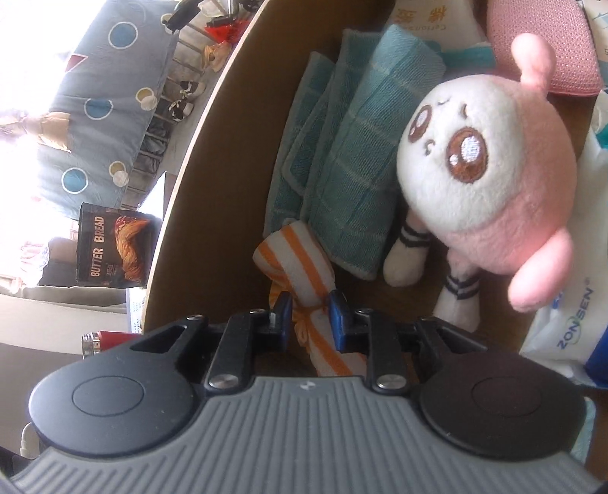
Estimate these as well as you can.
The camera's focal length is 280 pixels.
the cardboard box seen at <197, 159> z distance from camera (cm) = 14.8
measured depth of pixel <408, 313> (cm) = 16.3
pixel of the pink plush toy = <482, 159>
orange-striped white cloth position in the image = <292, 255>
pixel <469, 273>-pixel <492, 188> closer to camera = pixel <492, 188>
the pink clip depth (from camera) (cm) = not in view
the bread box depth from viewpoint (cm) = 64.0
